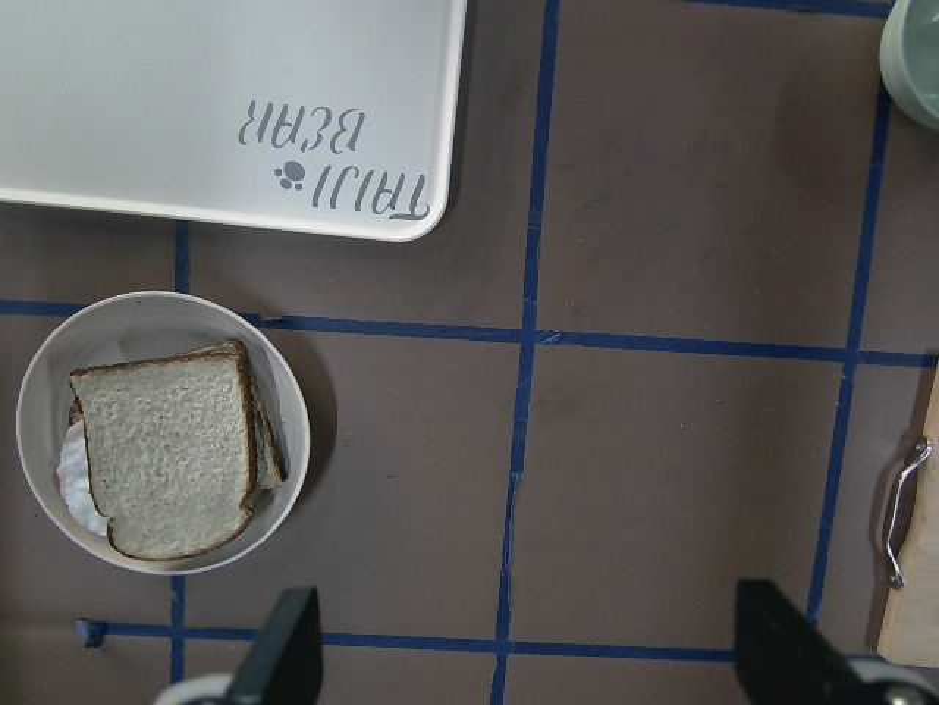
Getting the fingertips onto the plate near (141, 323) requires moving 0.240 m left, 0.043 m up and 0.314 m forward.
Lining my fingers up with the bread near (173, 425) takes a sideways move of 0.215 m left.
The approach depth from the fingertips to the bread near (173, 425) is about 0.299 m.
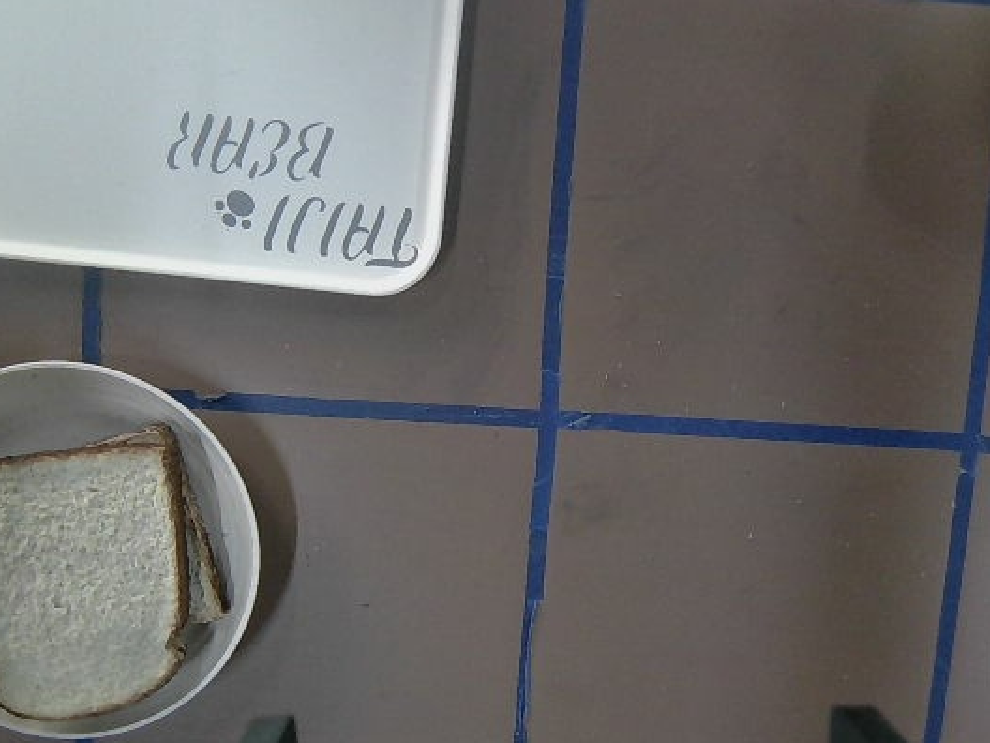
Getting the fingertips onto the plate near (49, 406) requires moving 0.244 m left, 0.030 m up and 0.299 m forward.
Lining my fingers up with the bread near (74, 537) takes a sideways move of 0.225 m left.
The approach depth from the fingertips to the bread near (74, 537) is about 0.279 m.
